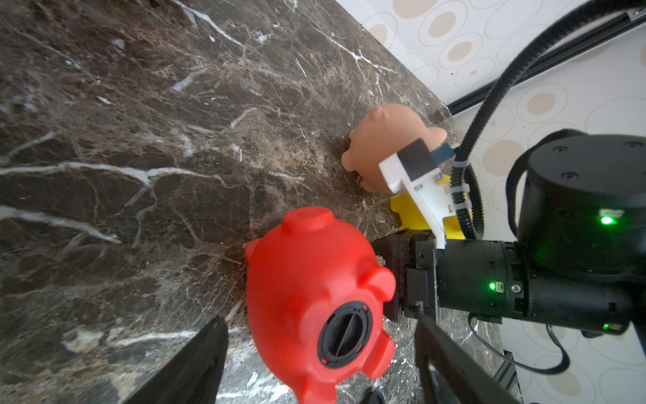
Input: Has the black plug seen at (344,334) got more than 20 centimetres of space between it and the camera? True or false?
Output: false
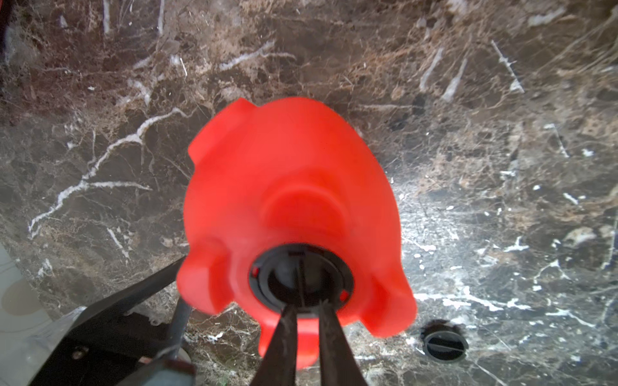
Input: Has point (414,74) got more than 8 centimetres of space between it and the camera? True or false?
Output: true
